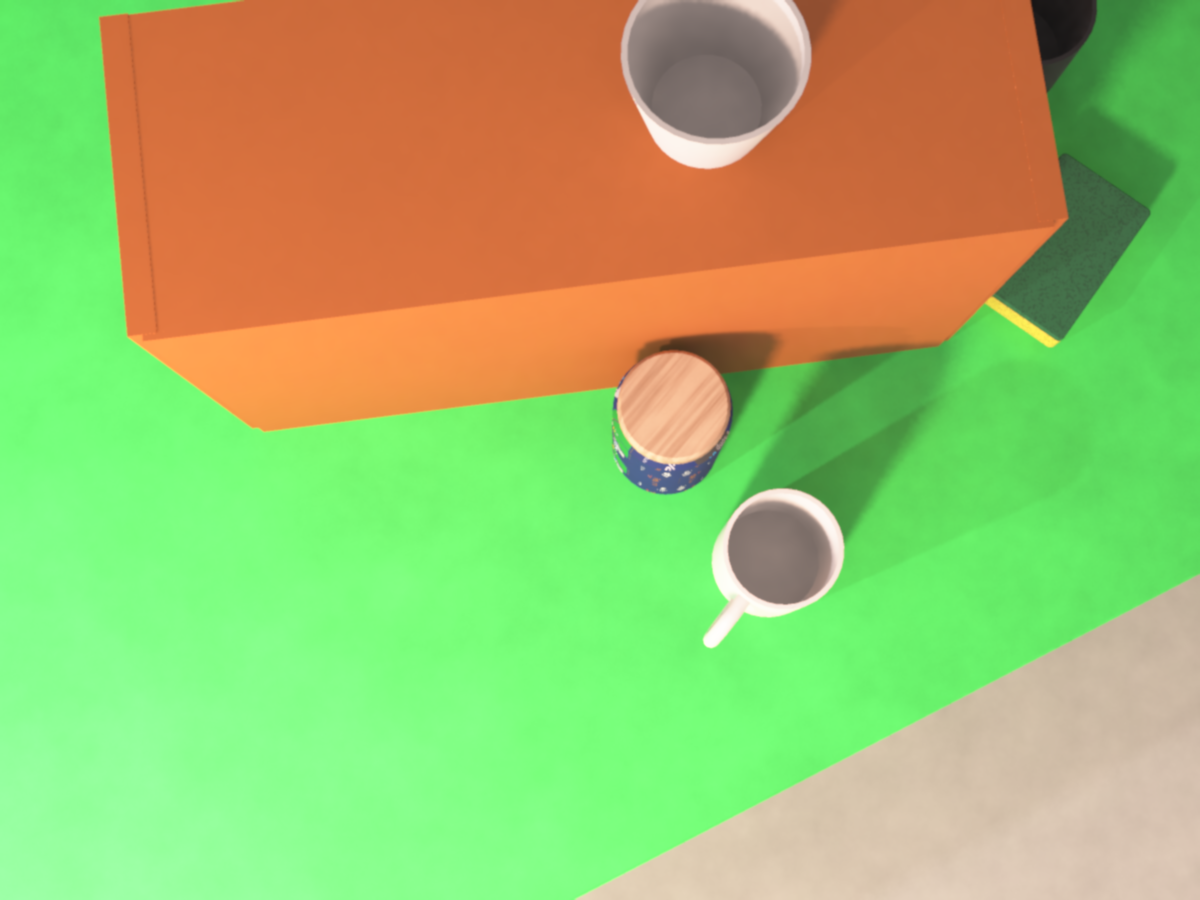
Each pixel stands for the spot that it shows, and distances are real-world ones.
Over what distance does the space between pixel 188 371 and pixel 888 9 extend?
43.4 centimetres

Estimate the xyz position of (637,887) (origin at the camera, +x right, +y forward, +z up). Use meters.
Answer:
(0.040, 1.722, -0.462)

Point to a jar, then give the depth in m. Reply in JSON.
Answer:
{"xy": [670, 421], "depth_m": 0.984}

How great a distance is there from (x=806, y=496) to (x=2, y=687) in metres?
0.561

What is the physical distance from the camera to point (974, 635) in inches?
43.94

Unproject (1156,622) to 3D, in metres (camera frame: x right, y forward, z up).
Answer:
(0.601, 1.760, -0.186)

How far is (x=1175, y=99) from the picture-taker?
117.1 centimetres

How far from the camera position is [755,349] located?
1071mm

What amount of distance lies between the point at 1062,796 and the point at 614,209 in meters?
1.122

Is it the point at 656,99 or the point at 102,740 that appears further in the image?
the point at 102,740

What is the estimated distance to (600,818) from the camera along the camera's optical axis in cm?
109.9

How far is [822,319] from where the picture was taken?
3.295 feet

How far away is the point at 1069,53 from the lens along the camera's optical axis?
1085 mm

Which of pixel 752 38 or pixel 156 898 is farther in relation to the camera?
pixel 156 898

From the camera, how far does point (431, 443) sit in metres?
1.137

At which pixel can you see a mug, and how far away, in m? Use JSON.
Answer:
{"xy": [774, 557], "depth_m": 1.120}

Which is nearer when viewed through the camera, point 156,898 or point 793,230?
point 793,230

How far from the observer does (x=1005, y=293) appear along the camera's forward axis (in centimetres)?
112.3

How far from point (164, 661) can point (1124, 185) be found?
752 millimetres
